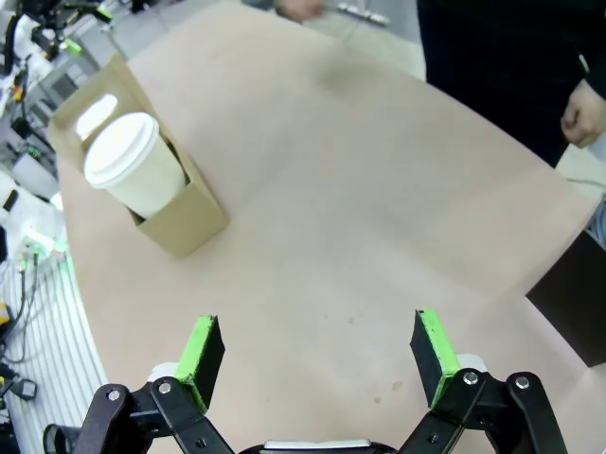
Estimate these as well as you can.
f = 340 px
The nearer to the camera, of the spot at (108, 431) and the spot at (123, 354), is the spot at (108, 431).
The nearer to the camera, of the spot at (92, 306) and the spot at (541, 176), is the spot at (541, 176).
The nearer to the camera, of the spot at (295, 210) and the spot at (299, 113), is the spot at (295, 210).
